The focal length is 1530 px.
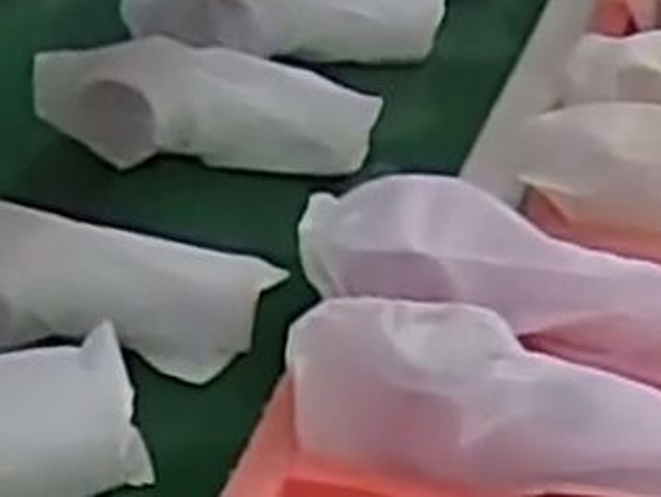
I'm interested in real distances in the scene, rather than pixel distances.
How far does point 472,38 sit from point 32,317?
45.4cm

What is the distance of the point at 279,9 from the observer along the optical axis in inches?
36.46

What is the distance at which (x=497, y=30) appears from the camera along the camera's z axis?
41.34 inches

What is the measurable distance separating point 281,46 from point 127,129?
0.484ft

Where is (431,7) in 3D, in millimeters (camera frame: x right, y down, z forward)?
(61, -146, 928)

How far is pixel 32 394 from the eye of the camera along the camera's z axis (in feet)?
2.024

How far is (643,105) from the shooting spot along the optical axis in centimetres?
77.2

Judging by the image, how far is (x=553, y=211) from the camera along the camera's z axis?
2.471 feet

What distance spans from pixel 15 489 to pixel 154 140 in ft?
0.906

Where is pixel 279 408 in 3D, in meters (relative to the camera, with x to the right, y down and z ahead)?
(-0.020, 0.063, 0.604)

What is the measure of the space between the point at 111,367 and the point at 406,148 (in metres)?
0.410

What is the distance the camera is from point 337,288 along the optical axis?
0.653 meters

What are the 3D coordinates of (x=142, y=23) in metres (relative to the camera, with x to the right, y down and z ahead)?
(-0.114, -0.136, 0.916)

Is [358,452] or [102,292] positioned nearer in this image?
[358,452]

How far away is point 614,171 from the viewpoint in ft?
2.443

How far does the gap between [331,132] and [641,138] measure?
16.3 centimetres

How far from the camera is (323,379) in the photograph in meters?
0.592

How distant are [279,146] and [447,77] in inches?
9.00

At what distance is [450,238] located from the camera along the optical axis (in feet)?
2.136
